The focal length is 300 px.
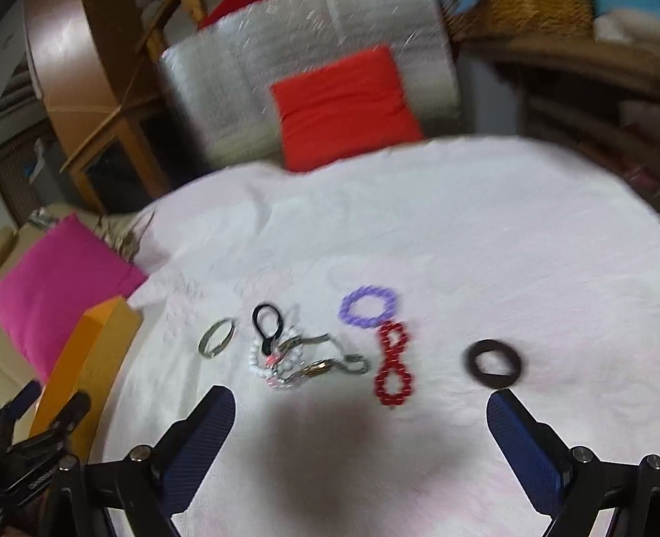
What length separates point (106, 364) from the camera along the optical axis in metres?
0.364

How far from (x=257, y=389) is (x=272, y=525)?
13.0cm

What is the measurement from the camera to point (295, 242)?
0.451 meters

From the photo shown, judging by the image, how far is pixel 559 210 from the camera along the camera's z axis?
312 millimetres

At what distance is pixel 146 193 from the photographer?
37.87 inches

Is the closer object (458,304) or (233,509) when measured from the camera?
(233,509)

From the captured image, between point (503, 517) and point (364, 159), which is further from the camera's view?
point (364, 159)

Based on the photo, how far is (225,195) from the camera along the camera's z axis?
676mm

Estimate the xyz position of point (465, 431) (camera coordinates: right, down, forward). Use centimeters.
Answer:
(9.4, 11.3, 17.5)

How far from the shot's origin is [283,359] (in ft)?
0.935

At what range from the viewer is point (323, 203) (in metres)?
0.530

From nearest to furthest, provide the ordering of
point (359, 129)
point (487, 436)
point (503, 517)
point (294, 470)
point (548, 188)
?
point (503, 517), point (487, 436), point (294, 470), point (548, 188), point (359, 129)

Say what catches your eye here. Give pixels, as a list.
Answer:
- red bracelet [393, 364]

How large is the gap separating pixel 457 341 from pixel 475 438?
86mm

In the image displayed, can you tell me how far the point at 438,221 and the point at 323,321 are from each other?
0.195m

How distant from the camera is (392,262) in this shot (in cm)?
33.2

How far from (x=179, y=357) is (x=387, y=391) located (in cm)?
28.0

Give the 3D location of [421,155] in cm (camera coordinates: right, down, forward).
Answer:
(18.4, -23.8, 57.9)
